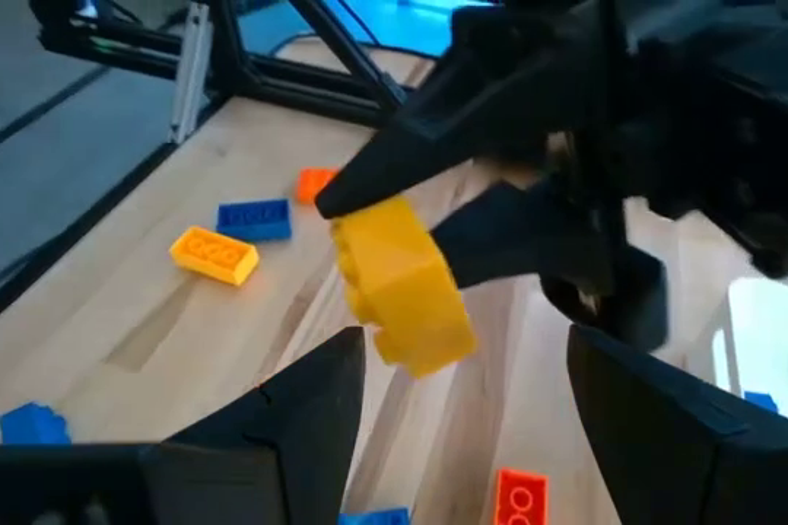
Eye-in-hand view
Query: image from the wrist: is it up or down to get on the red block at (520, 486)
Result: Down
Query: Need to know: does aligning with the orange-yellow block at (210, 254) require a leftward move of the jaws? Answer yes or no.
Result: Yes
Query: Tell me whether the red block at (520, 486) is left or right of the end effector.
Result: Right
Query: Quick sanity check: is the blue brick at (250, 220) closer than 25 cm to the end effector tips? Answer yes or no.
Result: No
